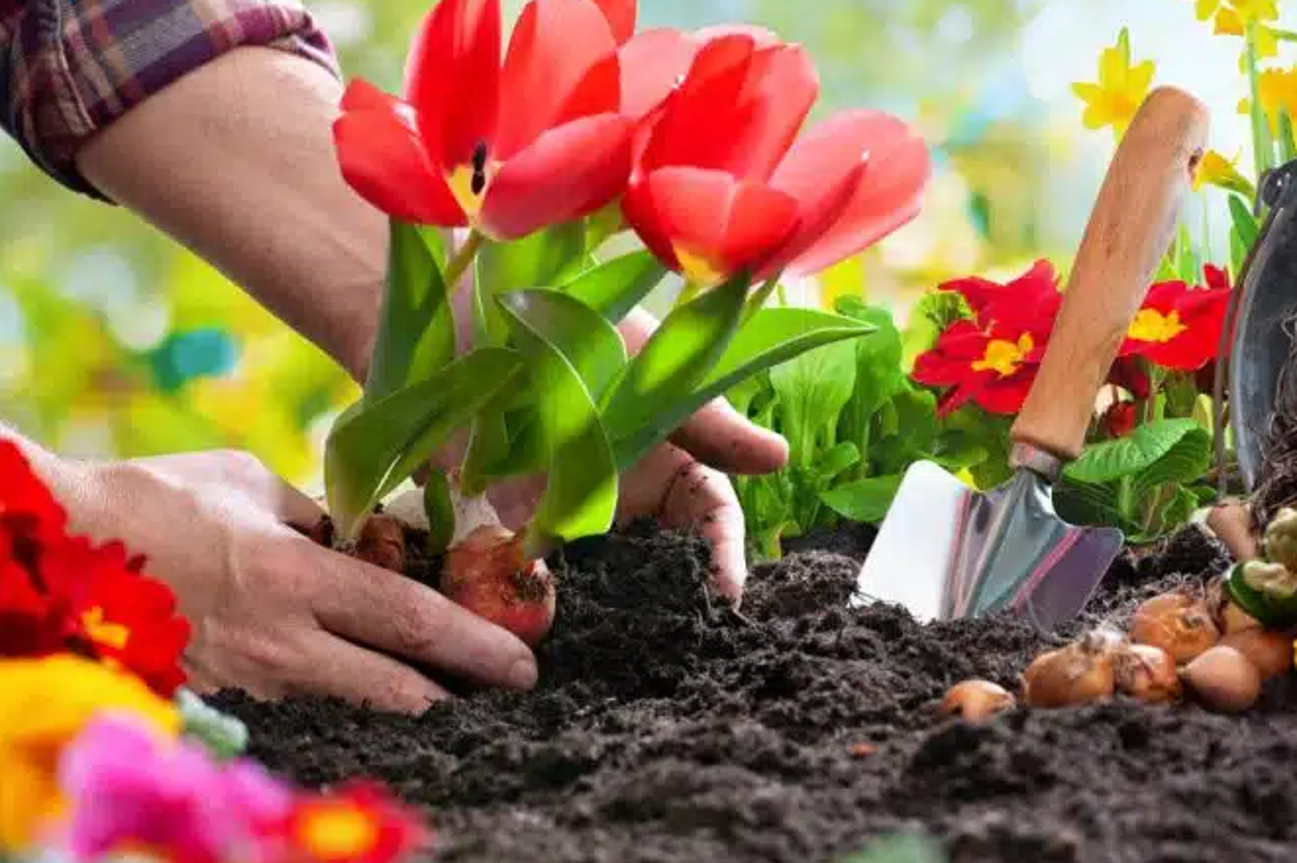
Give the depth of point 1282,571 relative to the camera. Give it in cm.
89.8 centimeters.

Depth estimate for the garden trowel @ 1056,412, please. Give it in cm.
106.0 centimeters.

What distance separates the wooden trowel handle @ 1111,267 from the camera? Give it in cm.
106.9 centimeters.

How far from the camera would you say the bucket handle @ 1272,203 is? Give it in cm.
106.7 centimeters.

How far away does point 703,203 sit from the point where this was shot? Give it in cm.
83.1 centimeters.

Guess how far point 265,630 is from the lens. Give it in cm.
88.6 centimeters.

